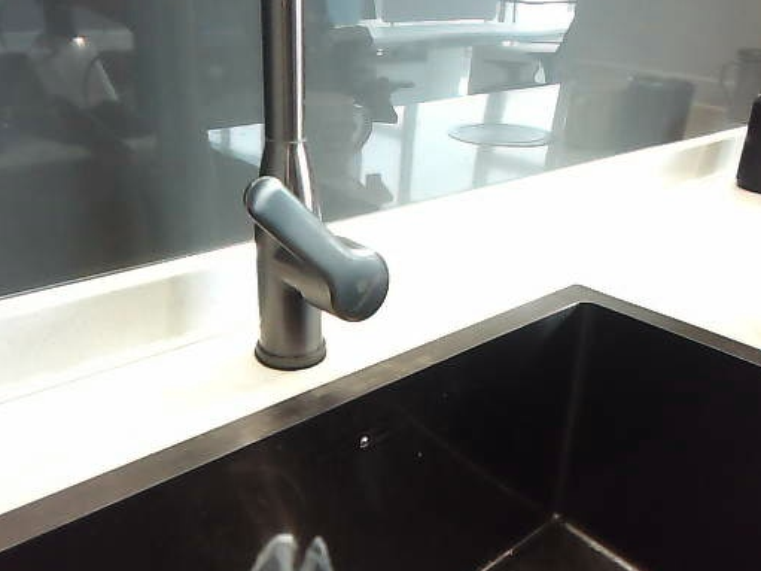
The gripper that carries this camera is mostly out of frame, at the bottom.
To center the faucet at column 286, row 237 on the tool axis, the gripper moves 31 mm to the left and 53 mm down.
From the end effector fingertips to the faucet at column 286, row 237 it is 242 mm.
